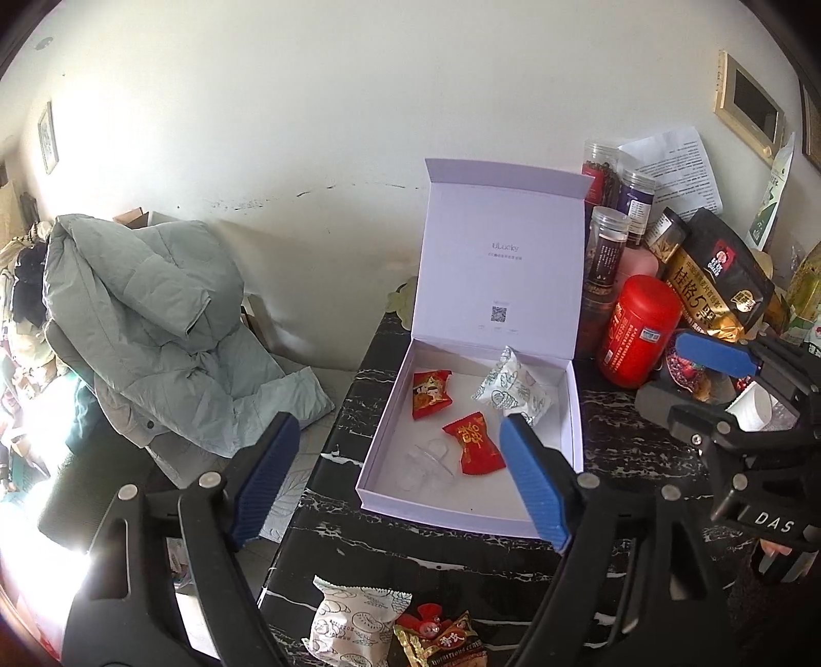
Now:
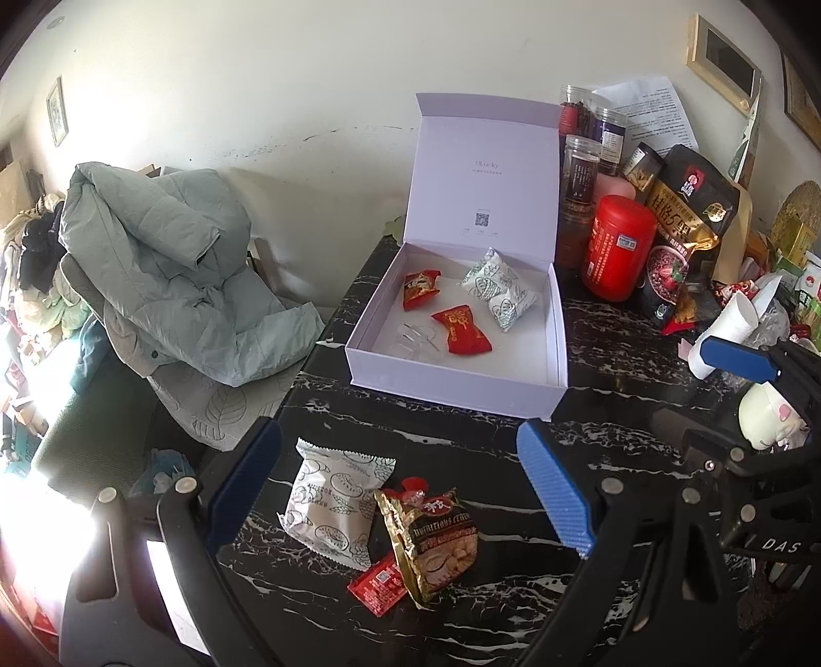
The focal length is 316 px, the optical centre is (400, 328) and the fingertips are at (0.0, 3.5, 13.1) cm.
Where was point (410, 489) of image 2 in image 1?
[426, 619]
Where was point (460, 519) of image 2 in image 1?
[472, 647]
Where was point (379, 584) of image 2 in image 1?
out of view
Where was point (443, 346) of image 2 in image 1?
[456, 466]
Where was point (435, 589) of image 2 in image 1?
out of view
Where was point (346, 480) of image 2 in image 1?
[367, 619]
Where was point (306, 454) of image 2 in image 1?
[325, 593]
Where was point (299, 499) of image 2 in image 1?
[322, 632]
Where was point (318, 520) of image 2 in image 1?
[343, 650]
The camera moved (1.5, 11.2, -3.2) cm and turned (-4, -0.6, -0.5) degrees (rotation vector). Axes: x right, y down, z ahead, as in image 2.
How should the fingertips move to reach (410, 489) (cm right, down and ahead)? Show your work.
In image 1: (426, 619)
Lens distortion: too large to triangulate
Depth: about 25.7 cm
Right of the camera: about 0.9 cm
Down from the camera: about 14.4 cm
Offset = (right, down, depth) - fingertips = (0.9, 14.4, 25.7) - (0.0, 3.5, 13.1) = (0.9, 10.9, 12.6) cm
Between the fingers? no
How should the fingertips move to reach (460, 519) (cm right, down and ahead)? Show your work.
In image 1: (472, 647)
Lens distortion: too large to triangulate
Depth: about 20.5 cm
Right of the camera: about 4.5 cm
Down from the camera: about 14.5 cm
Offset = (right, down, depth) - fingertips = (4.5, 14.5, 20.5) - (0.0, 3.5, 13.1) = (4.5, 11.0, 7.4) cm
Between the fingers? no
